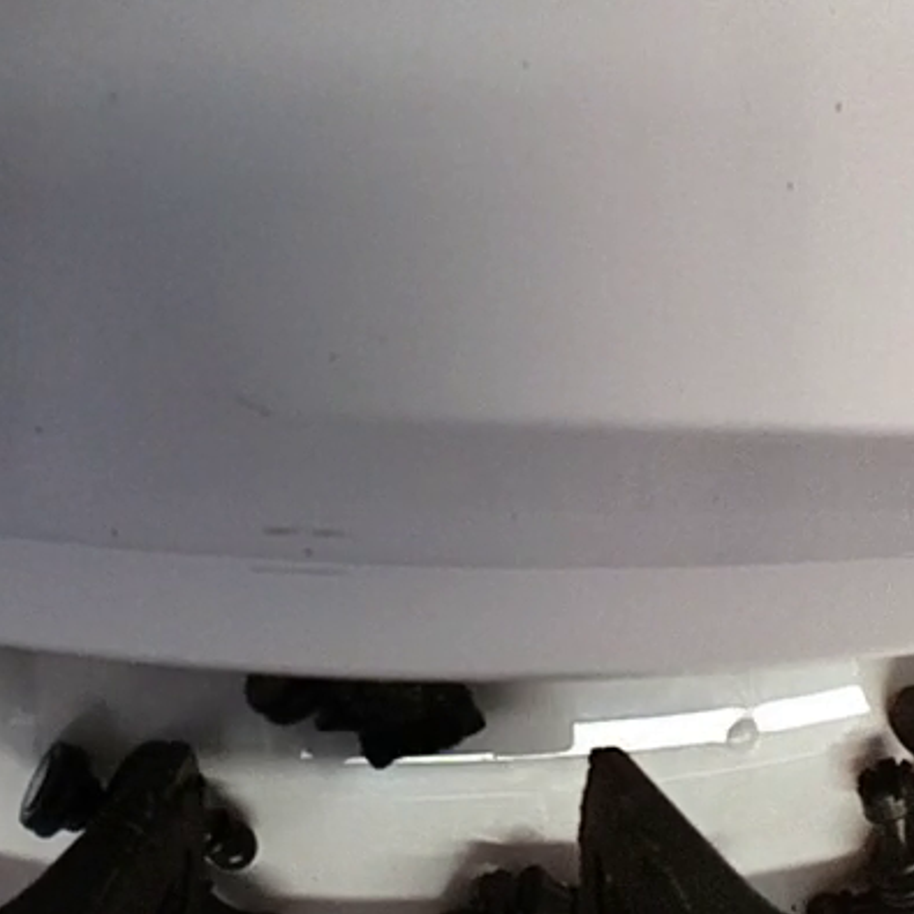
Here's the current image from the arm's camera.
Would a 2 cm advance of the TCP along its approach vector fall short of the white partitioned plastic tray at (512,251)? Write 1 for yes and 0 for no.
1
Which way to the white partitioned plastic tray from the tool tip, left or right? Reply in plain English.
Right, as far as I can tell.
